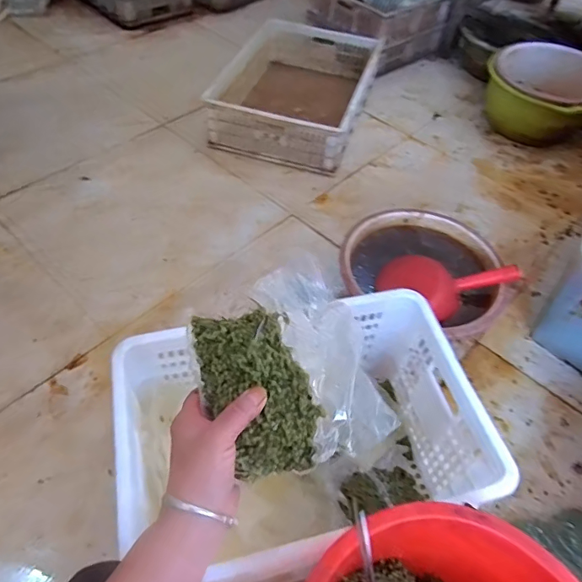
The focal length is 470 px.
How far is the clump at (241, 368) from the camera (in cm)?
40.6
